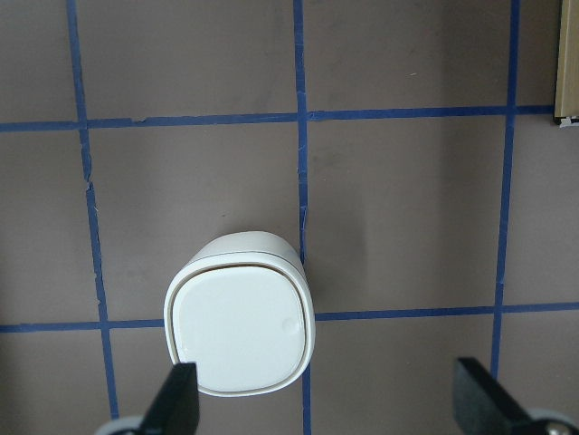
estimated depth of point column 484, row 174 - 47.8 cm
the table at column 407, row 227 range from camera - 48.7 cm
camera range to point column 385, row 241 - 49.0 cm
